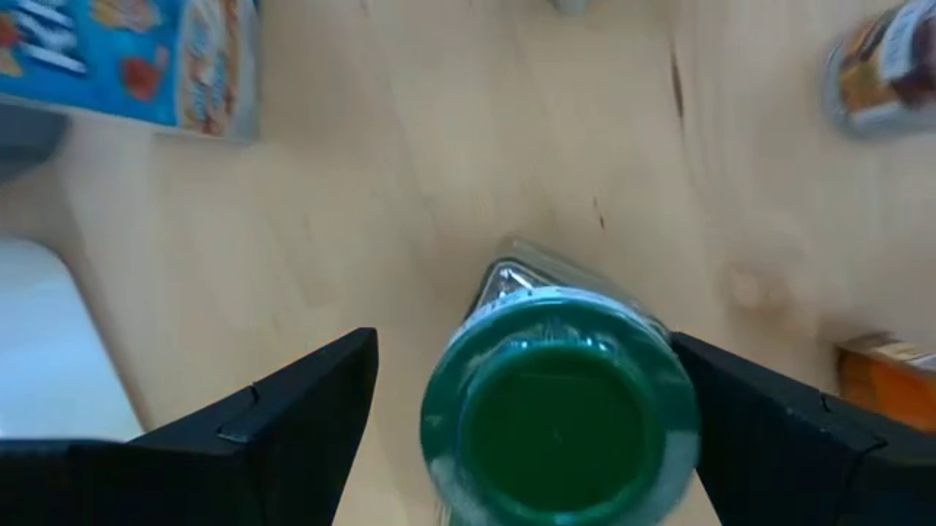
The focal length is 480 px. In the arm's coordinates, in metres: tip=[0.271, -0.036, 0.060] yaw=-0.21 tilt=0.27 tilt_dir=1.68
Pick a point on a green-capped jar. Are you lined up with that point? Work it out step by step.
Green-capped jar: at (557, 417)
Spot straight below the gripper: (516, 350)
Error right in the picture ≈ 0.006 m
Error up in the picture ≈ -0.002 m
Picture right, in the arm's axes = (cos(yaw), sin(yaw)) = (cos(-0.21), sin(-0.21)) = (0.978, -0.208)
Picture up, in the arm's axes = (-sin(yaw), cos(yaw)) = (0.208, 0.978)
Move = error right × picture right + error up × picture up = 0.006 × (0.978, -0.208) + (-0.002) × (0.208, 0.978) = (0.005, -0.003) m
Target = tip + move = (0.271, -0.036) + (0.005, -0.003) = (0.276, -0.039) m
Distance to move = √(0.005² + (-0.003)²) = 0.006 m
Lined up (within 0.02 m)? 0.006 < 0.02, so yes
